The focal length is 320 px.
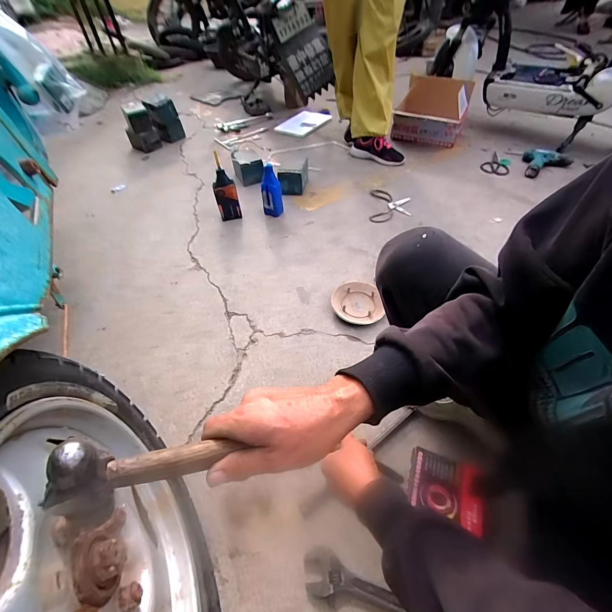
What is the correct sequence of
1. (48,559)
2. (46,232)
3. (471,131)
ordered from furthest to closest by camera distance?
(471,131) → (46,232) → (48,559)

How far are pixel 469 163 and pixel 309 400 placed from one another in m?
1.467

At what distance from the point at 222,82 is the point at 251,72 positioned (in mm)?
302

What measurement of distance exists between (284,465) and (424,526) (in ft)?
0.568

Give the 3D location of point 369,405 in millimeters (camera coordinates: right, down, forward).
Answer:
(56, 89, 290)

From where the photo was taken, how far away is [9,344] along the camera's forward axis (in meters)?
0.240

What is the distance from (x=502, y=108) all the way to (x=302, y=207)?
4.057 ft

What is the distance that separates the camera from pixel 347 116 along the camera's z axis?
5.329ft

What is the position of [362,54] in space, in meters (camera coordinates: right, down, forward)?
(0.226, -1.006, 1.282)

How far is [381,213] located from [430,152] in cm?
54.6

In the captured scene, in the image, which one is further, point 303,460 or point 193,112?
point 193,112

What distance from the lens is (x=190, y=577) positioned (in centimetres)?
40.5

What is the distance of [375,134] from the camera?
1.389 metres

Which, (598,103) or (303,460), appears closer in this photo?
(303,460)

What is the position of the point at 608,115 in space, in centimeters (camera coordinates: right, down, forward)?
(127.9, -80.7, 137.0)

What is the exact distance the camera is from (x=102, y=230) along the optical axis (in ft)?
4.014

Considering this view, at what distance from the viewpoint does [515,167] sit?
1.366 metres

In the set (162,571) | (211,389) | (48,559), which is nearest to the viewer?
(48,559)

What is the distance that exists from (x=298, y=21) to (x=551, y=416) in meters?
1.856

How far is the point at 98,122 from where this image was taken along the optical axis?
2.079 metres

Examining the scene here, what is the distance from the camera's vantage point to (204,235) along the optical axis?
1.142 m

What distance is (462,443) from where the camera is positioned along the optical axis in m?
0.610

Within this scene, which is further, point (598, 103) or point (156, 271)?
point (598, 103)
